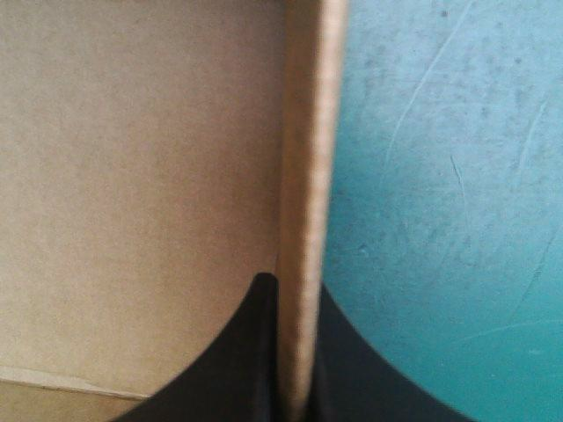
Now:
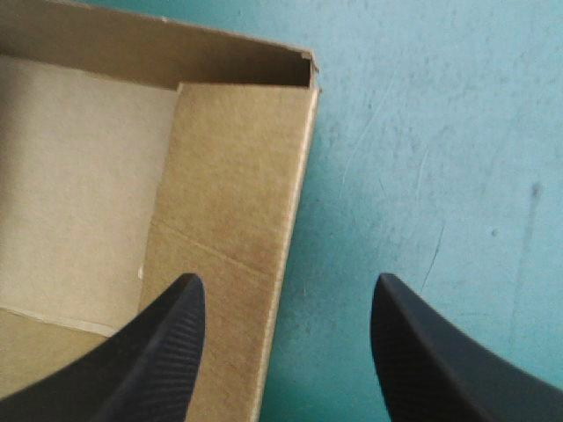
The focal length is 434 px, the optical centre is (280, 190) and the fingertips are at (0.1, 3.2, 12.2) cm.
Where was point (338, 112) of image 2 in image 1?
[383, 27]
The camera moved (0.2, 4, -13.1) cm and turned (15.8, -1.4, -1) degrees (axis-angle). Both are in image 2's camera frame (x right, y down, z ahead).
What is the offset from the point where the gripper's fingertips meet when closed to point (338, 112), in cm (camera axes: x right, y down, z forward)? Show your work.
Same point in image 1: (383, 27)
Lens distortion: small
Without the rotation = (383, 27) rotated by (-15.8, 1.4, 1) degrees = (389, 155)
Disparity in x = 389 − 338 = 51 px
Pixels from centre = 389 − 280 = 109 px
Depth = (focal length × move right − pixels from centre × move ahead) ÷ disparity = (434 × 0.2 − 109 × (-13.1)) ÷ 51 = (86.8 − (-1427.9)) ÷ 51 = 1514.7 ÷ 51 = 29.7 cm
Right of the camera = (x − centre x) × depth ÷ focal length = (338 − 280) × 29.7 ÷ 434 = 4.0 cm
Down from the camera = (y − centre y) × depth ÷ focal length = (112 − 190) × 29.7 ÷ 434 = -5.3 cm
From the fingertips = (right, down, depth) − fingertips = (4.0, -5.3, 29.7) − (0.1, 3.2, 12.2) = (3.9, -8.5, 17.5) cm
Between the fingers? no
